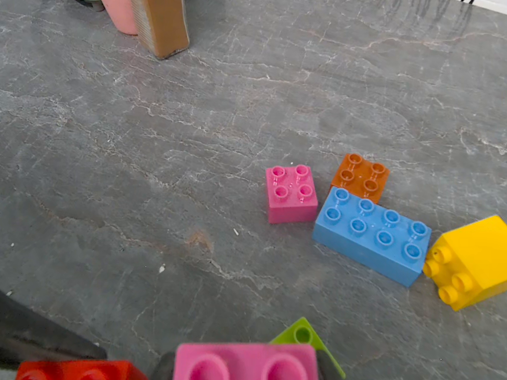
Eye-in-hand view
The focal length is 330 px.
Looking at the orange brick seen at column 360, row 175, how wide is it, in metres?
0.033 m
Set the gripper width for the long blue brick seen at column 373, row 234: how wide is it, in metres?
0.035 m
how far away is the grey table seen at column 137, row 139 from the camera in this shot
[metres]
0.281 m
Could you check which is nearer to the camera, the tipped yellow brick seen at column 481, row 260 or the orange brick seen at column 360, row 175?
the tipped yellow brick
